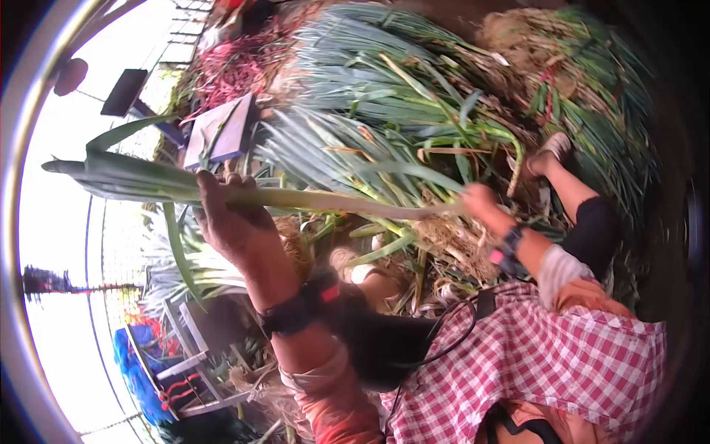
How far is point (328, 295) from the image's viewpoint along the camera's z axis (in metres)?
0.226

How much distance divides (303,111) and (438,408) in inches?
33.71

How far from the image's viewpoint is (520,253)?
31.8 cm

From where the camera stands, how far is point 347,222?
27.53 inches

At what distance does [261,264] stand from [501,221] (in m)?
0.398

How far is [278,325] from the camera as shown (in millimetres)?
204

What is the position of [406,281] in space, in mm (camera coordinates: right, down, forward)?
(156, 156, 678)

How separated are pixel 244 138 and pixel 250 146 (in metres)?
0.050

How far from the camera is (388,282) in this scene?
24.02 inches

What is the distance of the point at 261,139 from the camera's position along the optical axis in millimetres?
917

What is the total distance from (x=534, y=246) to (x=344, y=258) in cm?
50.3

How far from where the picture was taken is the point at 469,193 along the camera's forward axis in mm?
442

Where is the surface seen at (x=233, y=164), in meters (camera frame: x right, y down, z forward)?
(-0.502, -0.277, 0.819)

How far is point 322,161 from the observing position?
67.7 centimetres

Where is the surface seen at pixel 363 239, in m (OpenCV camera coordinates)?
(0.025, 0.027, 0.713)

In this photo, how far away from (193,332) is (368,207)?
25.19 inches

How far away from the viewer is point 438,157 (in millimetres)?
618
